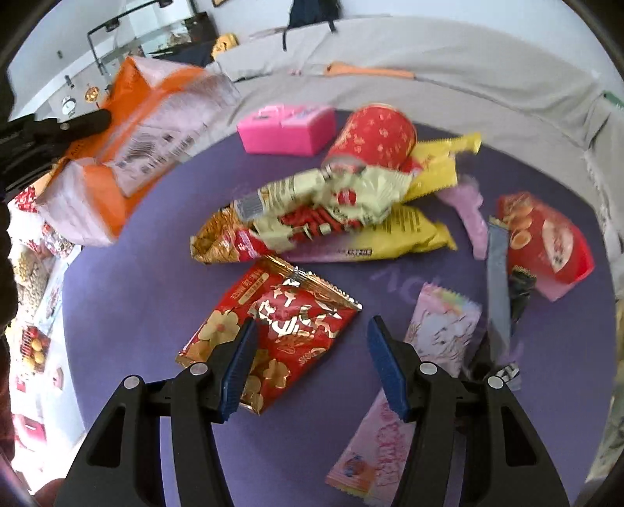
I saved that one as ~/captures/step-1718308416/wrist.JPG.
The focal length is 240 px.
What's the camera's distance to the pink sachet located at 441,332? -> About 0.106 m.
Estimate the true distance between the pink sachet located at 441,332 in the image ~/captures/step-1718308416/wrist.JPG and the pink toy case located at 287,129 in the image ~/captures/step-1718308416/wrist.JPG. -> About 0.246 m.
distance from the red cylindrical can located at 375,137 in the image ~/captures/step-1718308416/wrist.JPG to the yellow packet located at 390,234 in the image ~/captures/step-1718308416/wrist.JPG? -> About 0.084 m.
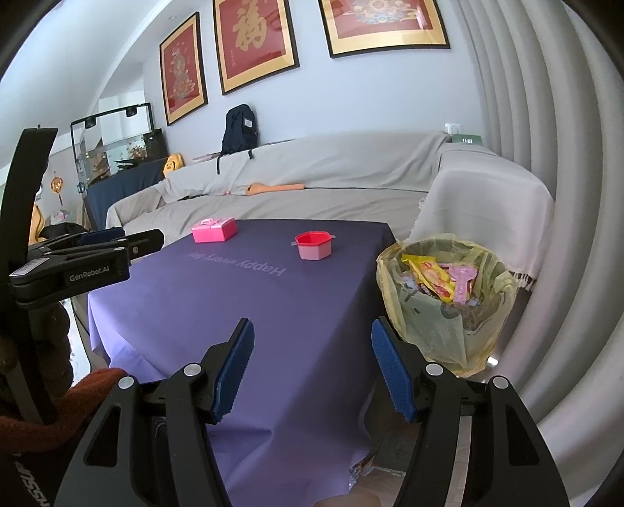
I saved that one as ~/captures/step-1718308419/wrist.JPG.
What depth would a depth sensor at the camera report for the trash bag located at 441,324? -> About 0.284 m.
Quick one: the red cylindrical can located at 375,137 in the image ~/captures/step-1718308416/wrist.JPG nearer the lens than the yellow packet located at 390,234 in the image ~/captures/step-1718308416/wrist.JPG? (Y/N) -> N.
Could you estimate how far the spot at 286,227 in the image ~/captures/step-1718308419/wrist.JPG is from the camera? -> About 0.629 m.
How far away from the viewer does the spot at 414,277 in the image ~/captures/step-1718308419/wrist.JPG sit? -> About 0.347 m.
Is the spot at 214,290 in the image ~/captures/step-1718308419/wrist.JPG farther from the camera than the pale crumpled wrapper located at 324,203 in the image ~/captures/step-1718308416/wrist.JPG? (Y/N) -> Y.
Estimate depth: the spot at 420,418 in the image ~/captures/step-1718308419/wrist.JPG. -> About 0.062 m.
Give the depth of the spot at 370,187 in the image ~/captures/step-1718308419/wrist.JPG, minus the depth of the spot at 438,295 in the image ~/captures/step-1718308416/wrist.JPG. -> 0.977 m.
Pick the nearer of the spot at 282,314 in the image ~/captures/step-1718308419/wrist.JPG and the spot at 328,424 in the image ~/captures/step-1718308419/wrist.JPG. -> The spot at 328,424 in the image ~/captures/step-1718308419/wrist.JPG.
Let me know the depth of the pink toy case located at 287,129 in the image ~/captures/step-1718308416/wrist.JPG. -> About 0.241 m.
